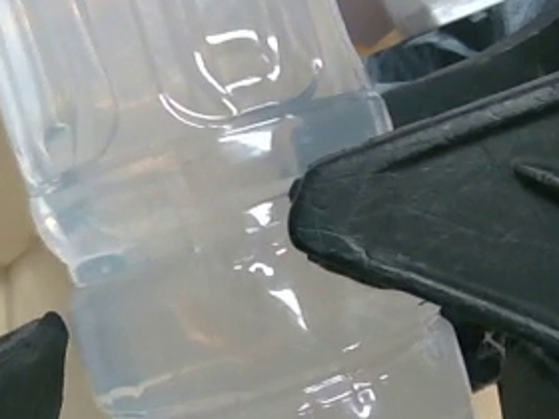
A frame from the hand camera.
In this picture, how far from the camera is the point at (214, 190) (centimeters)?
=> 12.3 centimetres
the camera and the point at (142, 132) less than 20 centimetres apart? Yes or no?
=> yes
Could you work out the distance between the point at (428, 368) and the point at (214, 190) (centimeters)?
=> 4.4 centimetres
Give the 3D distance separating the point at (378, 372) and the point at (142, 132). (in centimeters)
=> 5.3 centimetres
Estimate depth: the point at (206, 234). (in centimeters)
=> 12.2 centimetres
